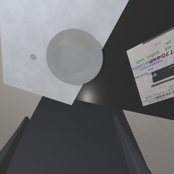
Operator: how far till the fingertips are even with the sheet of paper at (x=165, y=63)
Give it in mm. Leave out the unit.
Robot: 241
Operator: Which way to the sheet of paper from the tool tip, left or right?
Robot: right
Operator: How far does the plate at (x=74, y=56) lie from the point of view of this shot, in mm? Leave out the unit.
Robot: 321
